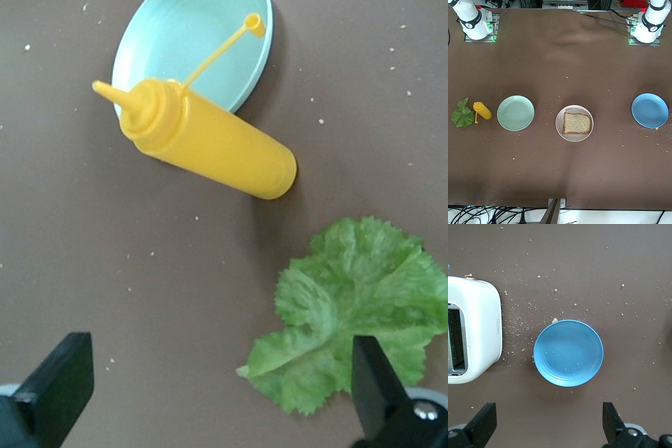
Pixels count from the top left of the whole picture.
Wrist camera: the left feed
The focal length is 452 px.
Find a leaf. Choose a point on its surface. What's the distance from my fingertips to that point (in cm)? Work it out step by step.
Where the fingertips would meet: pixel (227, 346), depth ≈ 16.4 cm
Leaf: pixel (359, 314), depth ≈ 30.3 cm
Forward = object depth − fingertip depth = 30.3 − 16.4 = 13.9 cm
Right of the fingertips ≈ 8.0 cm
Down from the fingertips ≈ 2.9 cm
Total distance = √(forward² + right² + down²) = √(13.9² + 8.0² + 2.9²) = 16.3 cm
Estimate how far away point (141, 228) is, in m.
0.45
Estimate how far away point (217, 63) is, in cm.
43.9
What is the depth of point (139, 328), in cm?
41.5
